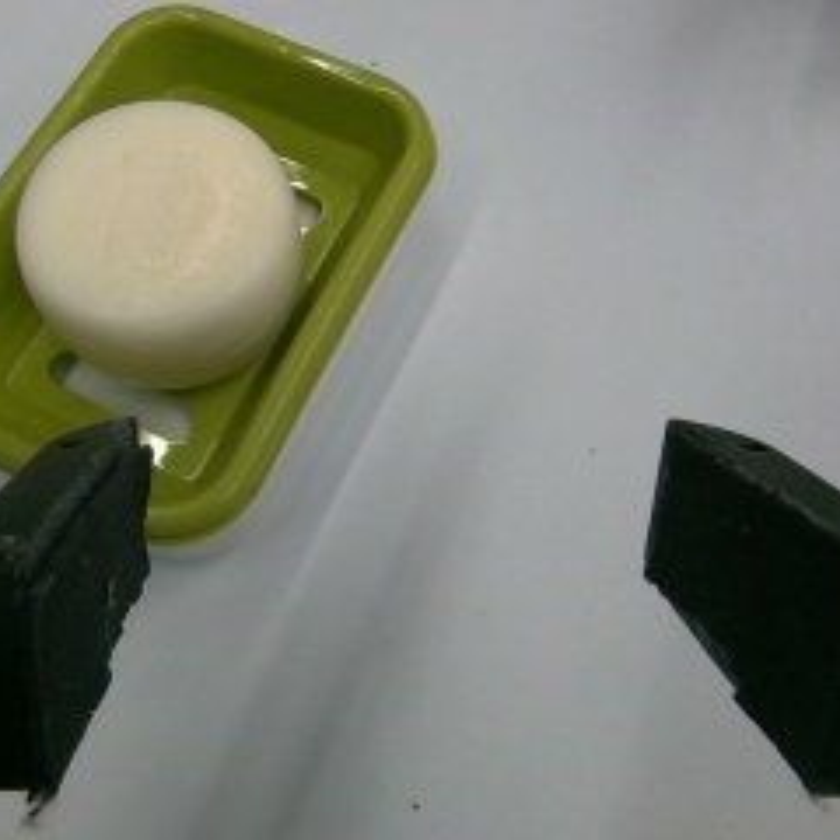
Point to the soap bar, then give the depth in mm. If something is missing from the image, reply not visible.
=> (x=159, y=236), 164mm
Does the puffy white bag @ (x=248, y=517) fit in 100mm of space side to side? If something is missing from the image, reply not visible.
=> not visible
